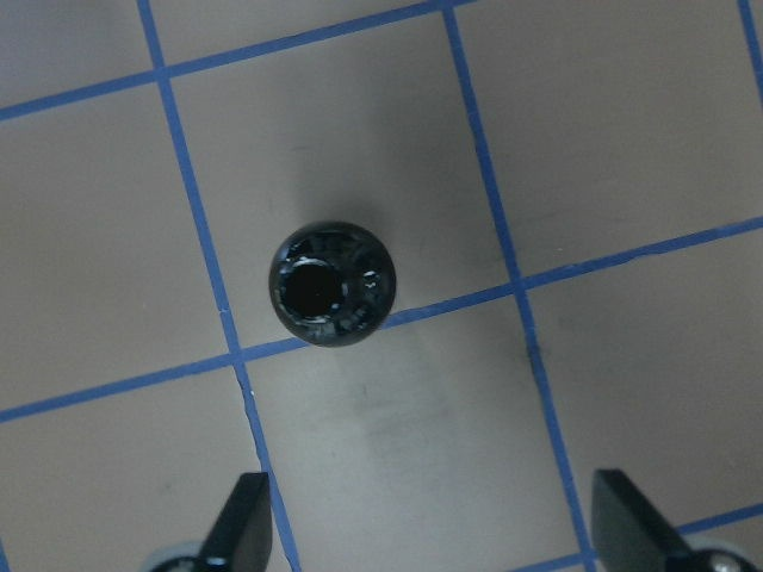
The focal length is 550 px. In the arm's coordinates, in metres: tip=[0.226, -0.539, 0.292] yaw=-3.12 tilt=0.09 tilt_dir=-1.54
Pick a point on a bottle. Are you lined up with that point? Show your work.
Bottle: at (332, 271)
Where the gripper would land: (400, 352)
Gap right in the image ≈ -0.045 m
Gap up in the image ≈ 0.066 m
Image right, in the arm's axes = (cos(yaw), sin(yaw)) = (cos(-3.12), sin(-3.12)) = (-1.000, -0.022)
Image up, in the arm's axes = (-sin(yaw), cos(yaw)) = (0.022, -1.000)
Move = gap right * image right + gap up * image up = -0.045 * (-1.000, -0.022) + 0.066 * (0.022, -1.000) = (0.046, -0.065) m
New position = tip + move = (0.226, -0.539) + (0.046, -0.065) = (0.272, -0.604) m
Length of the move = sqrt(0.046^2 + (-0.065)^2) = 0.080 m
Lined up (within 0.02 m)? 0.080 >= 0.02, so no
